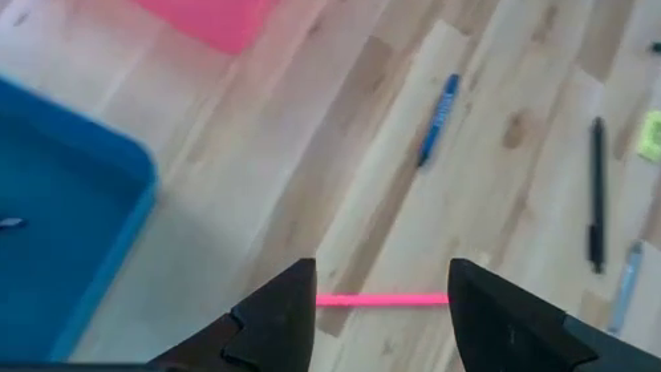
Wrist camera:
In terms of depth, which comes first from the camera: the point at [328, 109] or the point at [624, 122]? The point at [328, 109] is nearer the lens.
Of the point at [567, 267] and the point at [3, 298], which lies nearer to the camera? The point at [3, 298] is closer to the camera.
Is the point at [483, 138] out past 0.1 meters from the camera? yes
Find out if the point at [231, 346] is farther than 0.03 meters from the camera yes
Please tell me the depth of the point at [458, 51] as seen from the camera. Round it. Close to 0.38 meters.
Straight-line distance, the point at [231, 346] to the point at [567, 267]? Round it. It comes to 0.38 meters.
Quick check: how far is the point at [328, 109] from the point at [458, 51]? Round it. It's about 0.13 meters.
